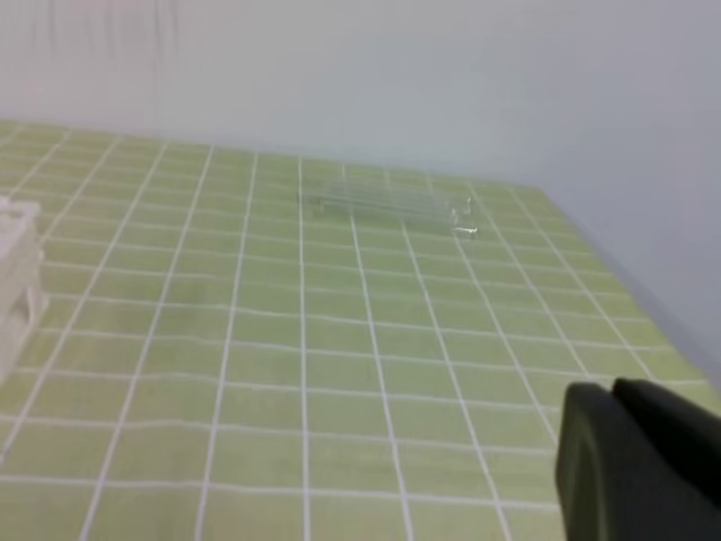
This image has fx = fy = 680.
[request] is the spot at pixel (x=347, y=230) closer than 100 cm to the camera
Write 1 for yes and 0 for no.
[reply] 1
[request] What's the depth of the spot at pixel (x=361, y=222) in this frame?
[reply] Around 62.4 cm
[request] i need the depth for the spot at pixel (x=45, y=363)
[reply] Around 37.8 cm
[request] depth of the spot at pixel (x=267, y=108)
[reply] Around 73.9 cm
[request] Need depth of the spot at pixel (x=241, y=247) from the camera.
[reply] Around 54.2 cm
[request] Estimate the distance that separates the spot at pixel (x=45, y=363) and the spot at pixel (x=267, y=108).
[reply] Around 43.9 cm
